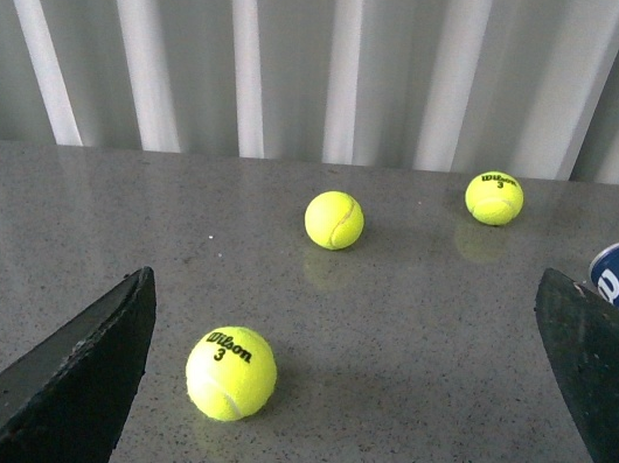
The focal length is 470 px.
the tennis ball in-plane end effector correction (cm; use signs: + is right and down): -6, 21
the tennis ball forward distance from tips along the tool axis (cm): 14
